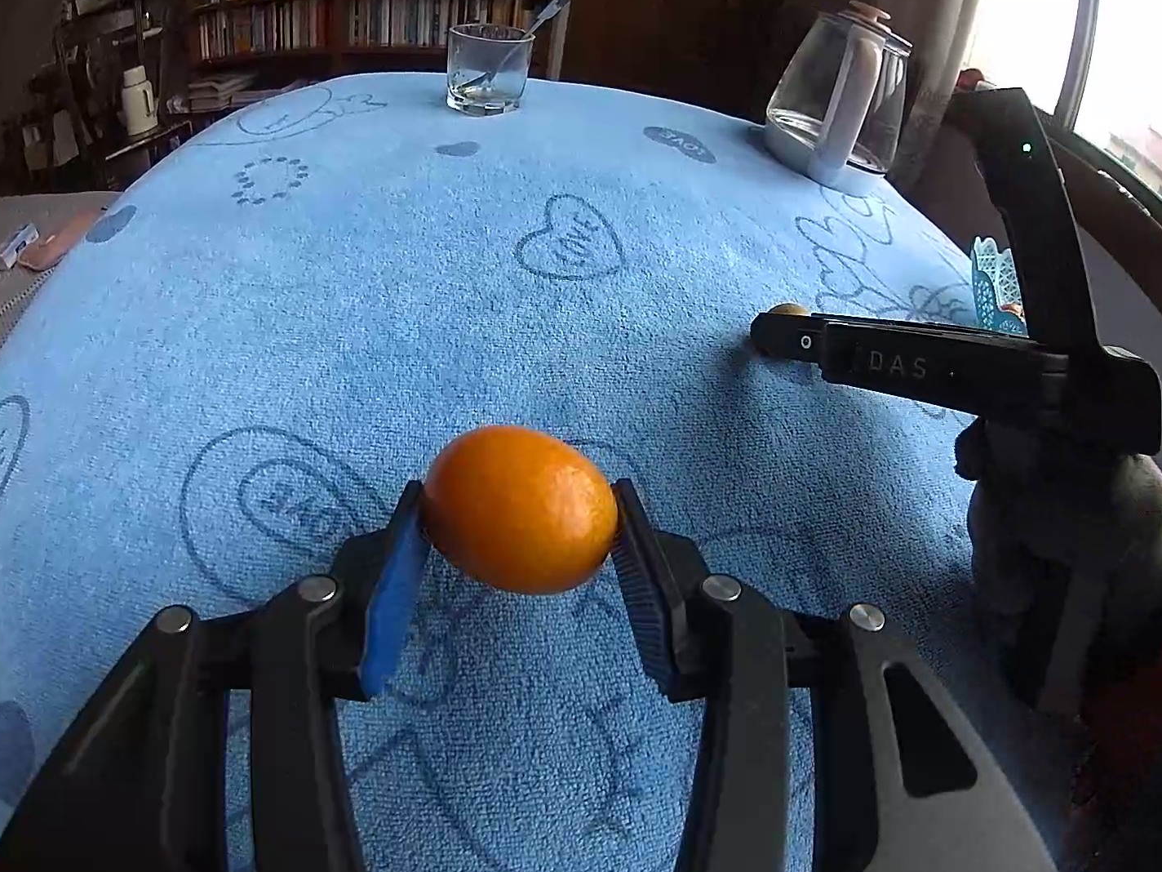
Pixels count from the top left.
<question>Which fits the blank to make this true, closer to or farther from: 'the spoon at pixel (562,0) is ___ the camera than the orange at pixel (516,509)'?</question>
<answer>farther from</answer>
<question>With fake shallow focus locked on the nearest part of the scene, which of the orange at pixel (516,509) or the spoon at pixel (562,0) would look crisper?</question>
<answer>the orange</answer>
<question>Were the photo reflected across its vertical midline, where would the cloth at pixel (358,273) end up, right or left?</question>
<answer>right</answer>
